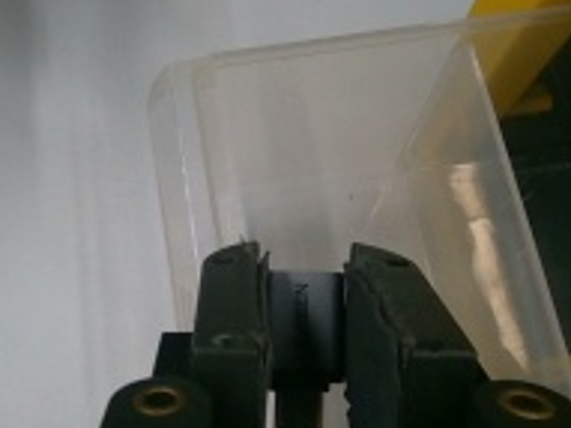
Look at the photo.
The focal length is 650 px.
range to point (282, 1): 291 millimetres
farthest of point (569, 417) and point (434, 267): point (434, 267)
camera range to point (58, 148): 257 millimetres
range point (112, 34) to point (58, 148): 57 millimetres
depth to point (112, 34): 278 millimetres
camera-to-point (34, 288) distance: 236 millimetres
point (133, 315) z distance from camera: 236 millimetres
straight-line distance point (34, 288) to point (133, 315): 39 millimetres
